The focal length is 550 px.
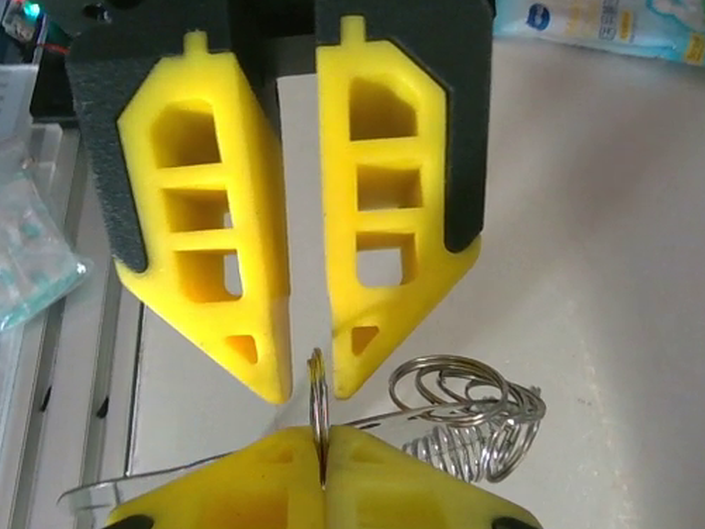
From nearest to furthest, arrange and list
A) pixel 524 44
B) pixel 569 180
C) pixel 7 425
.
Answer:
pixel 7 425
pixel 569 180
pixel 524 44

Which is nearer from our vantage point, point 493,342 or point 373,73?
point 373,73

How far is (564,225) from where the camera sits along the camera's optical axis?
334 millimetres

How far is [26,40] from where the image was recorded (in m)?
0.352

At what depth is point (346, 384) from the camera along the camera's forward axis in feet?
0.325

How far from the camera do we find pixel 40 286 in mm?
281

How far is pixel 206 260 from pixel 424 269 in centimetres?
3.9

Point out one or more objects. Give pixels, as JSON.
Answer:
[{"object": "thin metal ring", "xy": [317, 398]}]

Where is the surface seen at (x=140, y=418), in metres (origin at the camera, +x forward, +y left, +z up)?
(0.267, 0.105, -0.076)

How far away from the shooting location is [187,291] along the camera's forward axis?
0.095 m

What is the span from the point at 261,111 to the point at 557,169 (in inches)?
11.51

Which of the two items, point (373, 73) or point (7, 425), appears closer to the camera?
point (373, 73)

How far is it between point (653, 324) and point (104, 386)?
11.57 inches

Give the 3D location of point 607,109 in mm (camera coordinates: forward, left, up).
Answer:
(377, -169, 104)

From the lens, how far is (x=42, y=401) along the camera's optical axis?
0.883ft

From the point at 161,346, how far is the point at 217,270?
199mm

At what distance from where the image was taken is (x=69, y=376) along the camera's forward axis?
0.273 meters

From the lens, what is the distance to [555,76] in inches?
15.21
